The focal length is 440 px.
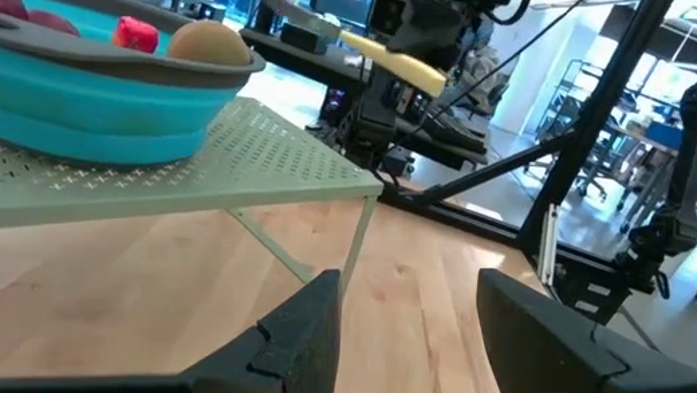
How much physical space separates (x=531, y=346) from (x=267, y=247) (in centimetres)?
47.6

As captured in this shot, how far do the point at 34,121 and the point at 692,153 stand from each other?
0.93 meters

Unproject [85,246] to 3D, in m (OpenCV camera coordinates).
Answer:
(-0.256, 0.049, 0.430)

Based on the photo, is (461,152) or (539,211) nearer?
(539,211)

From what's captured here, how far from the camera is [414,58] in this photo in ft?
1.30

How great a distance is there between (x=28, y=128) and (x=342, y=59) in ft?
3.79

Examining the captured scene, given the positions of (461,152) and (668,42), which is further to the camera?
(668,42)

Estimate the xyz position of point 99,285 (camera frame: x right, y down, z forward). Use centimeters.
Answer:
(-22.0, 7.9, 39.0)

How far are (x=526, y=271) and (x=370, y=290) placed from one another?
13.77 inches

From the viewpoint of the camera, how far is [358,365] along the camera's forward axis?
1.310 feet

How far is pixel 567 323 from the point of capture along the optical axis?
0.237 feet

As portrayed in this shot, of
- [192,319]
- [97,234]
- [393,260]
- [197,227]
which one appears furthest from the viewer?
[393,260]

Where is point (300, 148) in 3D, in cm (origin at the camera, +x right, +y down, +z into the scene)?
(-4.5, -4.6, 42.4)

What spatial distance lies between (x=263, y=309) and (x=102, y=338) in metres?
0.14

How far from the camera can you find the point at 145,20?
364 mm

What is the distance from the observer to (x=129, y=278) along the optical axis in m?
0.41

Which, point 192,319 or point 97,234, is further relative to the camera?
point 97,234

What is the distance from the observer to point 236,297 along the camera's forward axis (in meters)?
0.43

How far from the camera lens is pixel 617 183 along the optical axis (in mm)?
4675

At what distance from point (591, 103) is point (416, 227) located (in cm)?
36.1

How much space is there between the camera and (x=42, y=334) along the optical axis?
32.6 centimetres

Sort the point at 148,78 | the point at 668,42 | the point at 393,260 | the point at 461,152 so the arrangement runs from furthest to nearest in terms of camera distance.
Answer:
the point at 668,42 > the point at 461,152 > the point at 393,260 > the point at 148,78

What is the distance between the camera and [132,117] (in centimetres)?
23.8
